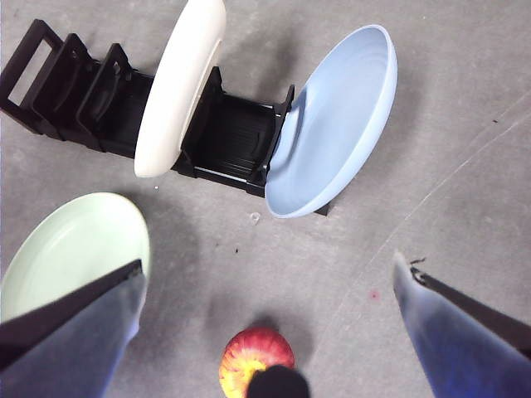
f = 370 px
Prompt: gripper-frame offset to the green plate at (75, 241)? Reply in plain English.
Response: It's 22.9 centimeters left, 13.4 centimeters down and 27.5 centimeters forward in the gripper's frame.

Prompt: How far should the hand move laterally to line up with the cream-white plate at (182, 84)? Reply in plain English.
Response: For the cream-white plate at (182, 84): 7.0 centimeters left.

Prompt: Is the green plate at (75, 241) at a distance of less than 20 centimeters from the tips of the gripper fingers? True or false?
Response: False.

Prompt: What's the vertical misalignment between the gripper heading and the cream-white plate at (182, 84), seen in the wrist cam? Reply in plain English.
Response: I'd say 4.9 centimeters up.

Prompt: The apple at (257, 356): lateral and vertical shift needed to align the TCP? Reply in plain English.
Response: Shift 1.2 centimeters left and 17.8 centimeters down.

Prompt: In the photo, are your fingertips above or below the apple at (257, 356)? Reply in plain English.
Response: In the photo, the fingertips are above the apple at (257, 356).

